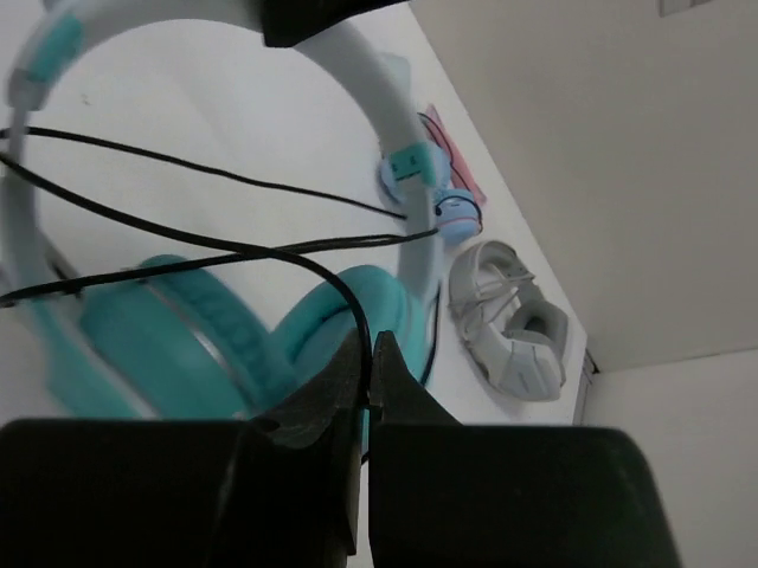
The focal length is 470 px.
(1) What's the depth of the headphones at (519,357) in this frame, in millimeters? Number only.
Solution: 560
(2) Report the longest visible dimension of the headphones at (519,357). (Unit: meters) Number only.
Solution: 0.223
